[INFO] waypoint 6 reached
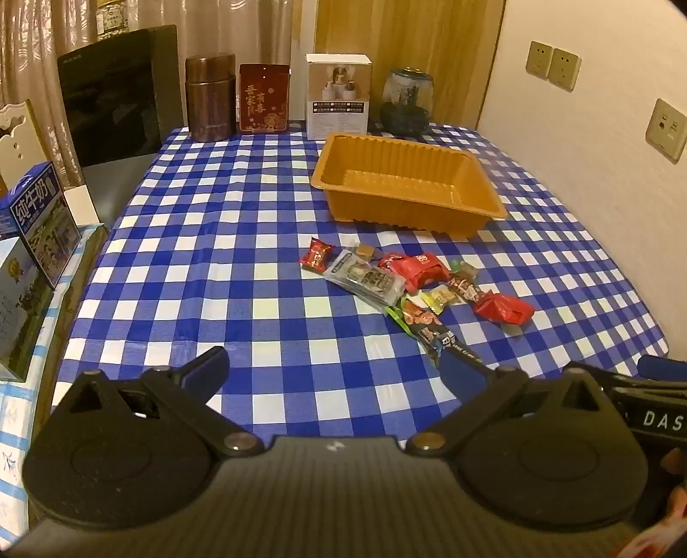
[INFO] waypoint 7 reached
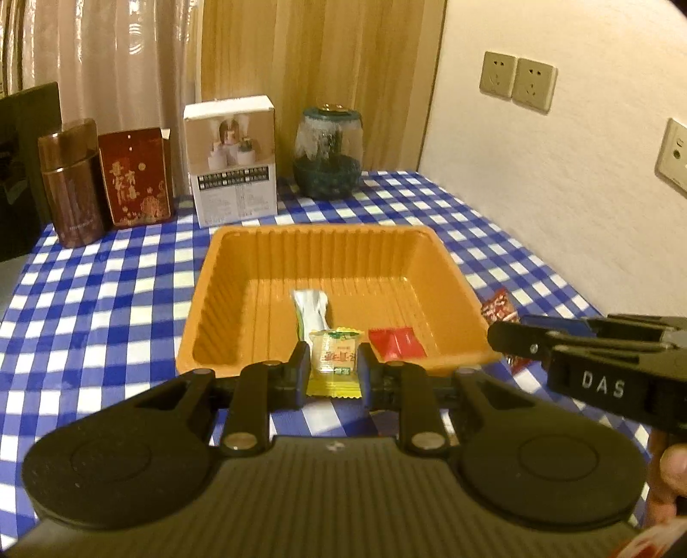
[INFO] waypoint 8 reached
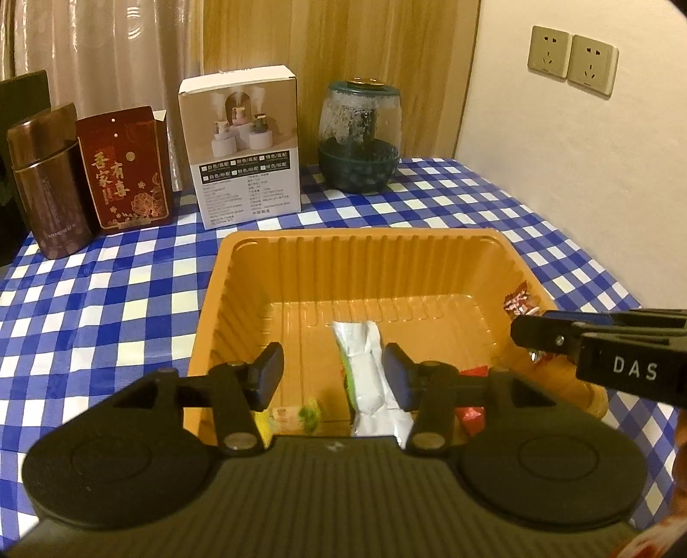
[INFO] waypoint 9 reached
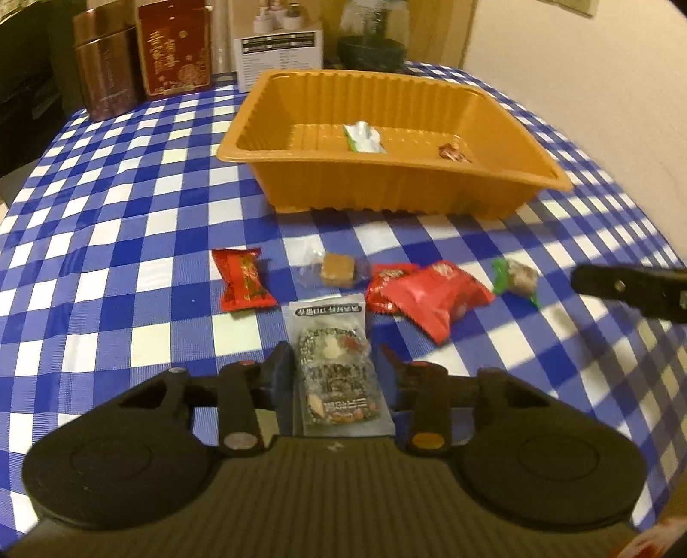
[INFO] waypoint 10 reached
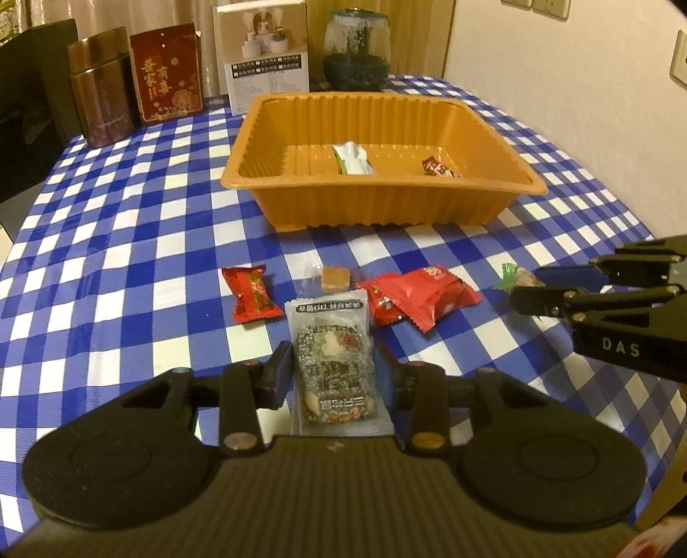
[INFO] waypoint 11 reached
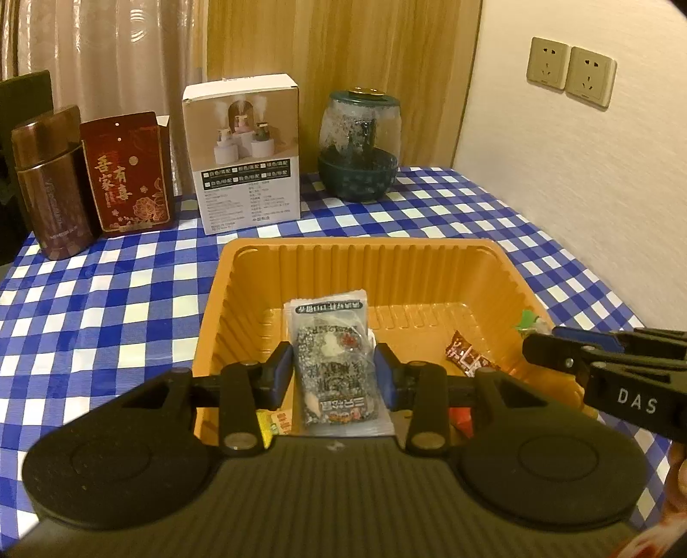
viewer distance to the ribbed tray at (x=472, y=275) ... 31 cm
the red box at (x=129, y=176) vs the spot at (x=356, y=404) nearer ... the spot at (x=356, y=404)
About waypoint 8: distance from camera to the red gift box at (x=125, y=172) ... 32 cm
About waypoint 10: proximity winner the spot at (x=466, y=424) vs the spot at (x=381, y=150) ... the spot at (x=466, y=424)
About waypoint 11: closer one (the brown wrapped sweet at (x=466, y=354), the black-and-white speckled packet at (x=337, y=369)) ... the black-and-white speckled packet
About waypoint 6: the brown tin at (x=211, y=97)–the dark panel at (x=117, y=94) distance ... 37 cm
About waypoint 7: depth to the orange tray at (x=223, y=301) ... 32 cm
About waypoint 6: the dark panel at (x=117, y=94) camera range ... 63 cm
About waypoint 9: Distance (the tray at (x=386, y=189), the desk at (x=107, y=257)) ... 22 cm
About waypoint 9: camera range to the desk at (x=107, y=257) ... 20 cm
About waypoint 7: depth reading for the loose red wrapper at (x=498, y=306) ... 18 cm
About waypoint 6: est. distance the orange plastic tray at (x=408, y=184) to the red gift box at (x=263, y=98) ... 36 cm
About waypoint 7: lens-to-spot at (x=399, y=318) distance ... 36 cm
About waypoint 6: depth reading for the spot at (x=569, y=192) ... 55 cm
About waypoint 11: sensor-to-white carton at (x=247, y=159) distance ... 36 cm
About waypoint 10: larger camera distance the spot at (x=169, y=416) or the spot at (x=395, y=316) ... the spot at (x=395, y=316)
